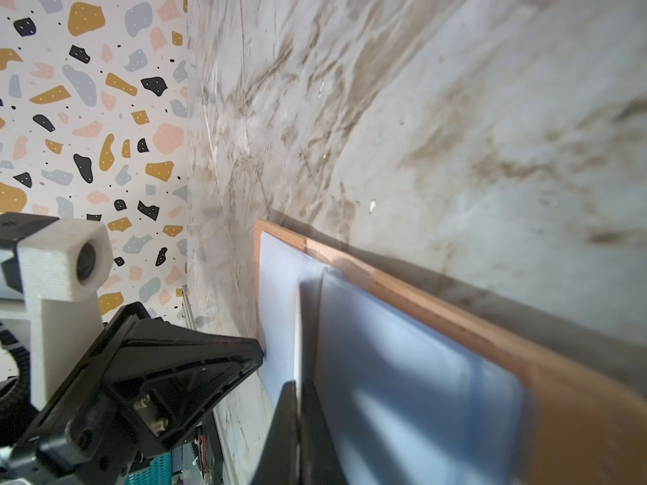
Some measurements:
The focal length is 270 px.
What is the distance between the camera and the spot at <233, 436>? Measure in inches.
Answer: 10.3in from the camera.
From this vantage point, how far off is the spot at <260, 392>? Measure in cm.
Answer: About 19.3cm.
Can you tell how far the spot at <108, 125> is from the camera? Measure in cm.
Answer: That's 47.7cm.
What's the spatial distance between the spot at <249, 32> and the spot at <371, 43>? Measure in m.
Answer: I get 0.145m.
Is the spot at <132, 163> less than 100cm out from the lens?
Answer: yes
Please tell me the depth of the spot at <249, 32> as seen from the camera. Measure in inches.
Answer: 7.6in.
